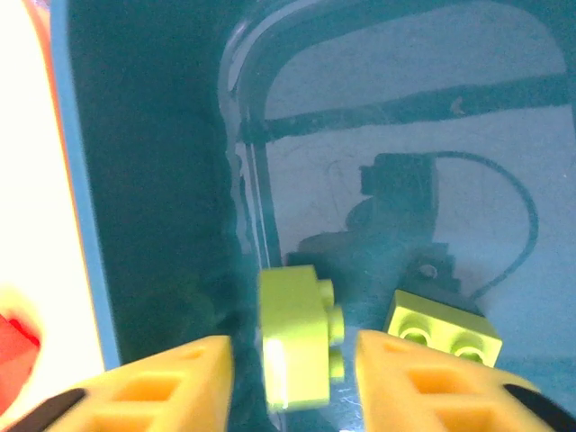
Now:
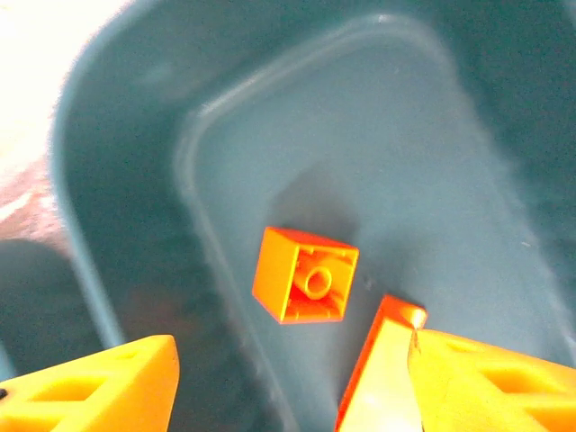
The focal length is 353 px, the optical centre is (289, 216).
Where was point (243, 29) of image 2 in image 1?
out of view
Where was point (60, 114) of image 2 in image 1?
out of view
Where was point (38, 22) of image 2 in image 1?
out of view
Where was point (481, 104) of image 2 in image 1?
out of view
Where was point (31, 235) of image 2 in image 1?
out of view
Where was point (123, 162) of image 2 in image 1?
out of view
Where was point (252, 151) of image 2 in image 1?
out of view
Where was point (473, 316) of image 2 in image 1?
out of view
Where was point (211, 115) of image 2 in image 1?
out of view
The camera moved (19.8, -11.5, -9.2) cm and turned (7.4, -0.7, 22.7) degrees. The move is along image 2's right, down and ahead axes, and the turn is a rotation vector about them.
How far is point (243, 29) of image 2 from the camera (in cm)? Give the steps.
Match in image 1: out of view, so can't triangulate
Depth ≈ 13.6 cm
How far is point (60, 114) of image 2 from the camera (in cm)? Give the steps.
Match in image 1: out of view, so can't triangulate
Depth ≈ 12.3 cm
